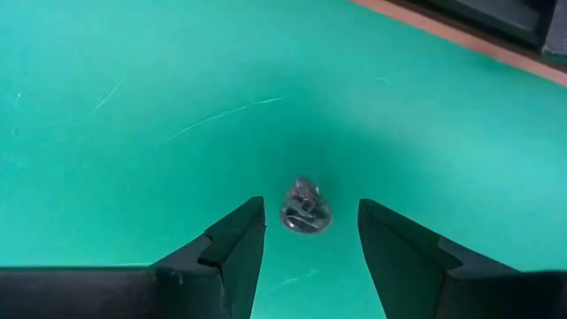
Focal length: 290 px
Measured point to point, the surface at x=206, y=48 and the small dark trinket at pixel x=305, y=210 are 0.082 metres apart.
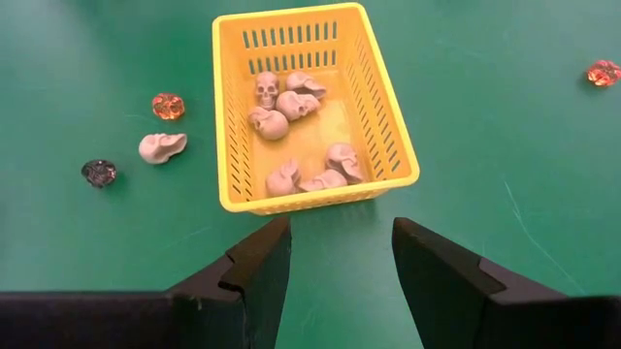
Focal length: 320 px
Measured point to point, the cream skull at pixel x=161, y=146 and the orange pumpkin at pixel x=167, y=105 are 0.041 metres apart.
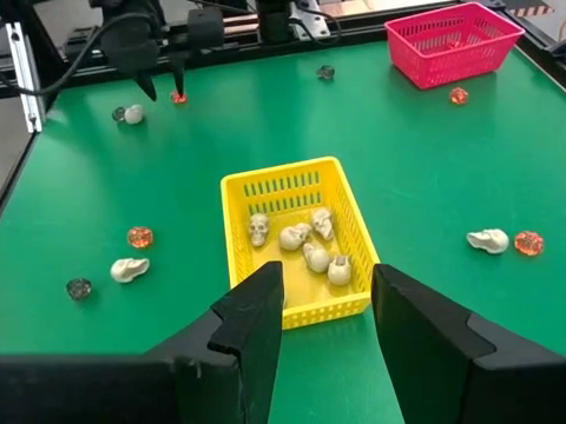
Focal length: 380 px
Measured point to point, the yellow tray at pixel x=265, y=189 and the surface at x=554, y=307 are 0.275 metres apart.
